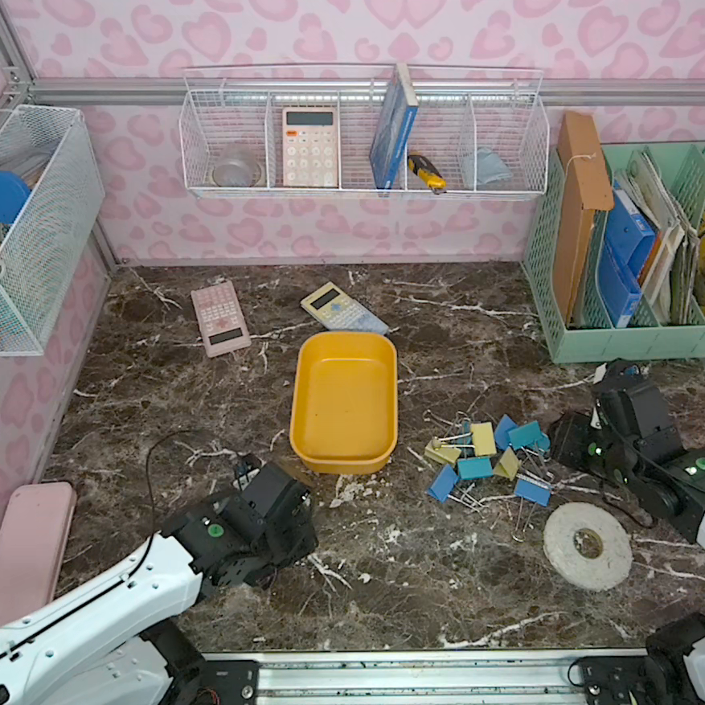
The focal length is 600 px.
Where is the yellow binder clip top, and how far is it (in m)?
(484, 436), 0.946 m
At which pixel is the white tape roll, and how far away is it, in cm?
(601, 572), 83.4 cm
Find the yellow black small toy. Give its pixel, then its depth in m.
(419, 164), 0.980 m
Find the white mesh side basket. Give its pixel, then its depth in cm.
(55, 151), 83.7 cm
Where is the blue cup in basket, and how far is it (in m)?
(483, 167), 1.034 m
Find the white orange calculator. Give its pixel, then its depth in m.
(309, 152), 0.963 m
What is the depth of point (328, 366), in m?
1.053
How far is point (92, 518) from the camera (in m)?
0.900
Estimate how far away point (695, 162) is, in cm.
102.8
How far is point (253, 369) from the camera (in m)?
1.071
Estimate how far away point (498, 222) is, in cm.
120.9
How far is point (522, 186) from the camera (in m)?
1.008
